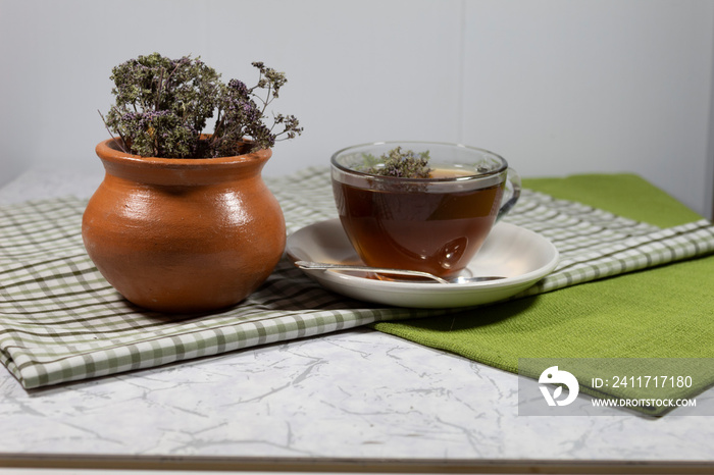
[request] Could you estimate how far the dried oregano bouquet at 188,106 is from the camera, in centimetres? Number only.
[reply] 59.0
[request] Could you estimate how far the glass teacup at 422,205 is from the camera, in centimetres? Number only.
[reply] 62.6
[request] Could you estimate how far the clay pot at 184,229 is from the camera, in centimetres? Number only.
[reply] 59.3
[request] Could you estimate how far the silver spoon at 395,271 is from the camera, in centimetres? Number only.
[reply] 63.3
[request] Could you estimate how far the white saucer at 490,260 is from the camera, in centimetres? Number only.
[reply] 71.7
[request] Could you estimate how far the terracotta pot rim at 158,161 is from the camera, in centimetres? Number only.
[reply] 58.2
